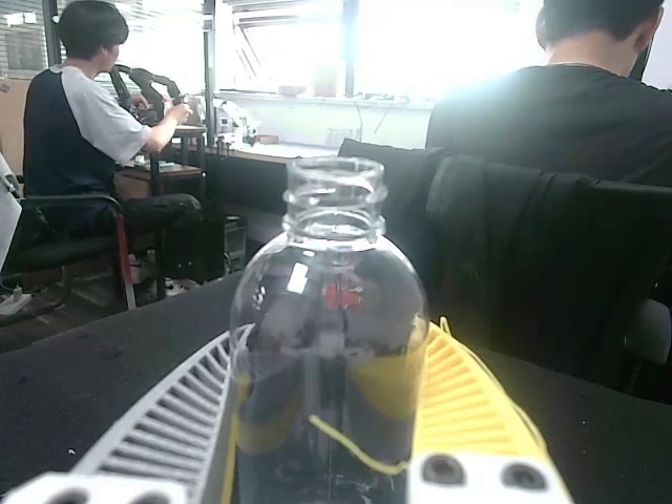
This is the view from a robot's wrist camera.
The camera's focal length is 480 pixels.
depth of the surface at 656,128
approximately 577 millimeters
From the camera, how far is the surface at 422,225?
approximately 628 millimeters
depth of the surface at 595,21
approximately 652 millimeters
For my depth test, please say which of the surface at 168,288 and the surface at 599,20 is the farther object.
the surface at 168,288
Estimate the camera's range to the surface at 186,76.
approximately 2499 millimeters
Is the surface at 502,142 less than 300 millimeters out from the lens? (yes/no)
no
Between the surface at 599,20 and the surface at 595,21, what's the distance?
approximately 4 millimeters
